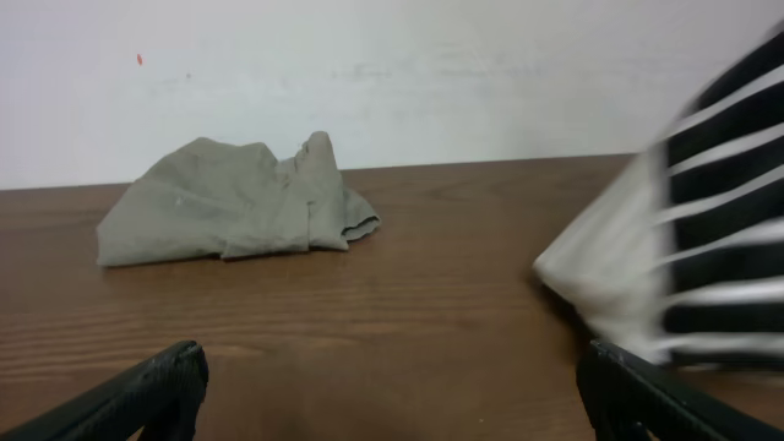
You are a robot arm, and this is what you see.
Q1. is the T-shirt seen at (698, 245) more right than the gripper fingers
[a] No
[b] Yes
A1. [b]

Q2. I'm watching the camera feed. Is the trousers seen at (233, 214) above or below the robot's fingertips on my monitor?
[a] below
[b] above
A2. [b]

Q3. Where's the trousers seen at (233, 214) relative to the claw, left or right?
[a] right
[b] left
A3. [b]

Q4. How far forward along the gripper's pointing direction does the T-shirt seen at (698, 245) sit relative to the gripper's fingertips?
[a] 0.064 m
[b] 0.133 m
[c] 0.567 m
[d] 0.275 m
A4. [b]

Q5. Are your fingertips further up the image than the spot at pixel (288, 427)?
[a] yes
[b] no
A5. [a]

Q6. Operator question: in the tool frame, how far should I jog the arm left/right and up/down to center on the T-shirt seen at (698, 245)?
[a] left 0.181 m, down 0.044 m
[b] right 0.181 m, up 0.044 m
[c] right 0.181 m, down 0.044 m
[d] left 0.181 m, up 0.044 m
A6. [c]

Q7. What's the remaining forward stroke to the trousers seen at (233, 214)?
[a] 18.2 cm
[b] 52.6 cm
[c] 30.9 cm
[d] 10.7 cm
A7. [c]

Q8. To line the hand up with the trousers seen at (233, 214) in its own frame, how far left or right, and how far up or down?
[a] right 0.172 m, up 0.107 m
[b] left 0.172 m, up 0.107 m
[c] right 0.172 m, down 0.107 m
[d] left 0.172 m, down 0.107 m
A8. [d]

